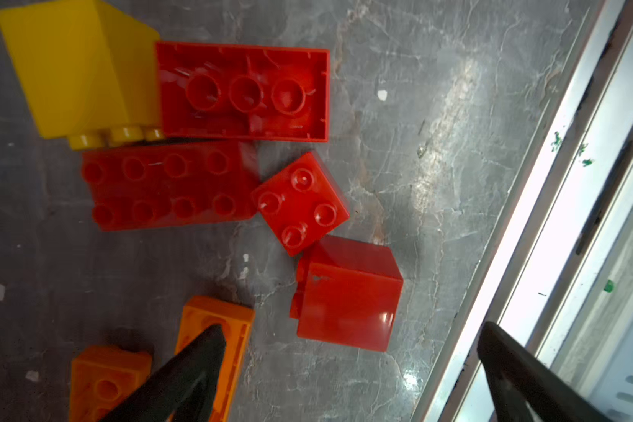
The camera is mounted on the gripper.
Which side of the orange brick near 205,311, right or left as the camera sees it, would you poke so that it slides closer to the yellow brick near 82,51?
Answer: right
Which side of the yellow brick near 82,51, right or left from the camera's view, can a gripper come in from sideways with no risk of bumping the orange brick near 205,311?
Answer: left
Sorting by position in the frame with the highest in the image listed first, which of the orange brick near 205,311 or the red lego near 245,92 comes first?
Answer: the red lego
